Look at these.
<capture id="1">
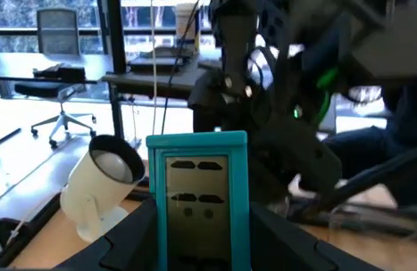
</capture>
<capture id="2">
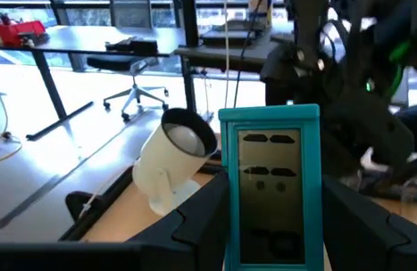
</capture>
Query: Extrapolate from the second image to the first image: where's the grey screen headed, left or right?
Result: Left.
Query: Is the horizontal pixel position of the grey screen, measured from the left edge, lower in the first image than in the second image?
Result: Yes.
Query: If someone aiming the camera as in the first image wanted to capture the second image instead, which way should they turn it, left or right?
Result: Left.
